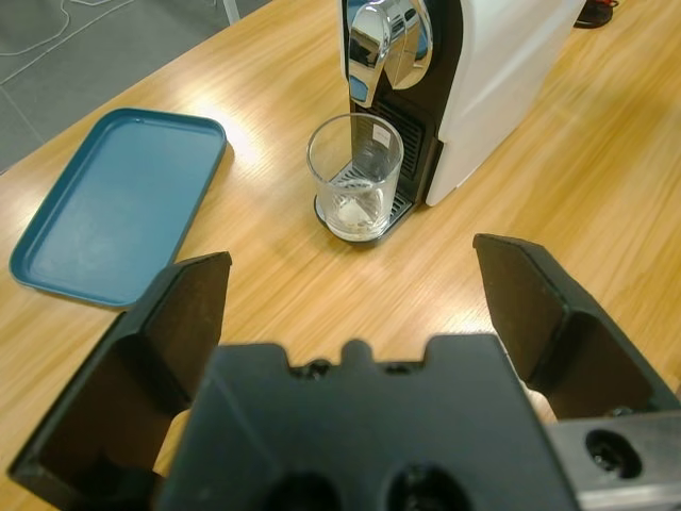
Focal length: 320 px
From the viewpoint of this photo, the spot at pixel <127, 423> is 0.07 metres away.
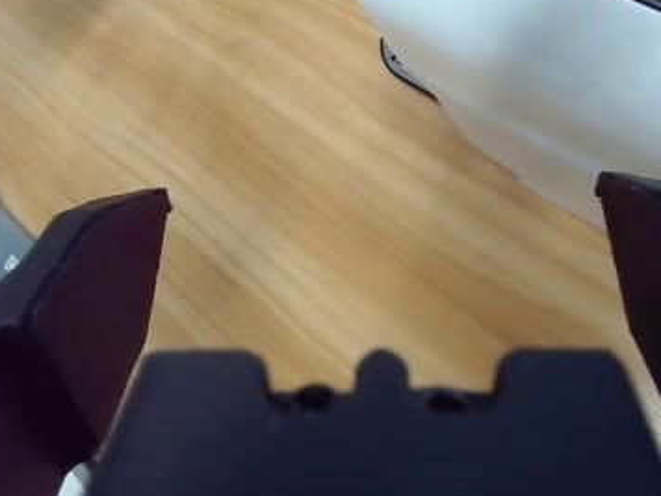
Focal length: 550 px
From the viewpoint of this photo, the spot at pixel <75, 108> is 0.54 metres away.
